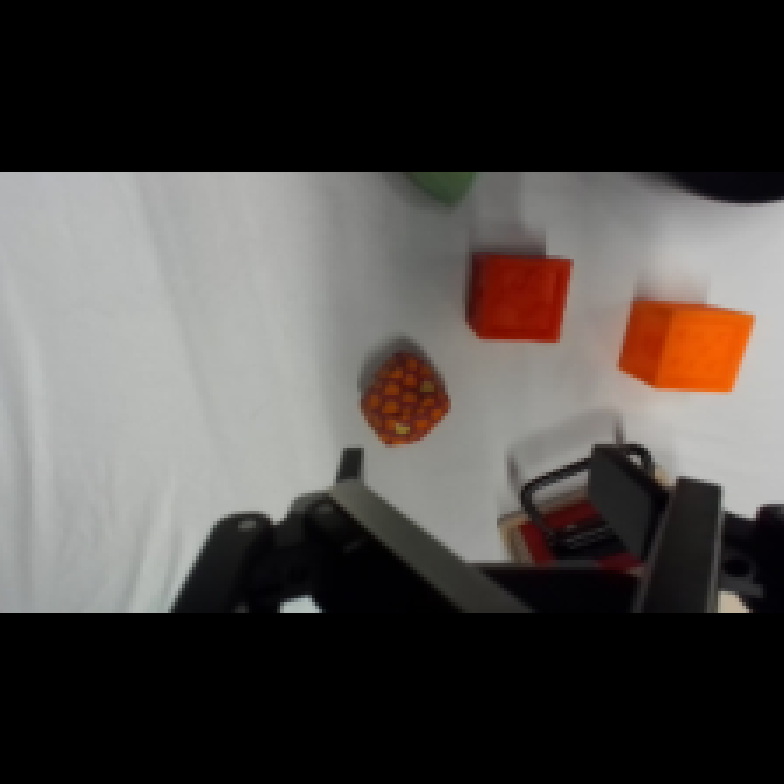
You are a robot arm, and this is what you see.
the small red cube at pixel (512, 299) depth value: 28.5 cm
the small red cube at pixel (512, 299) measured width: 6.0 cm
